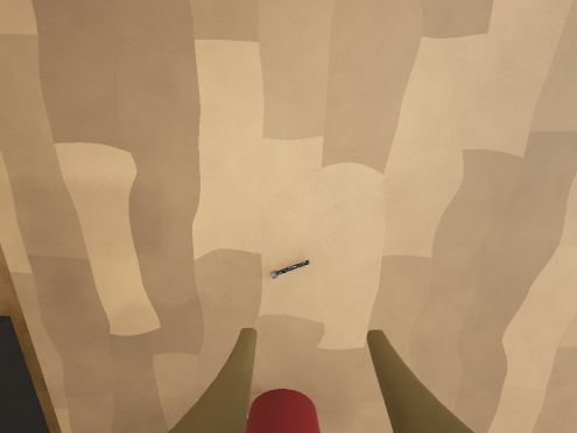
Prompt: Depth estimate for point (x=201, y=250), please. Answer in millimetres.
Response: 199 millimetres.

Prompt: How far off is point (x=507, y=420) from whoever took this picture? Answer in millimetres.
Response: 249 millimetres.

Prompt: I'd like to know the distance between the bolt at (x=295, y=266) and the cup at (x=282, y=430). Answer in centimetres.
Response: 10.5 centimetres.

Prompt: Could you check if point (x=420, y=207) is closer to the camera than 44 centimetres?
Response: Yep.

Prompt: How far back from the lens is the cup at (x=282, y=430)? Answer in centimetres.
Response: 20.6 centimetres.

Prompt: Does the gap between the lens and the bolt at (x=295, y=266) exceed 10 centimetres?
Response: Yep.

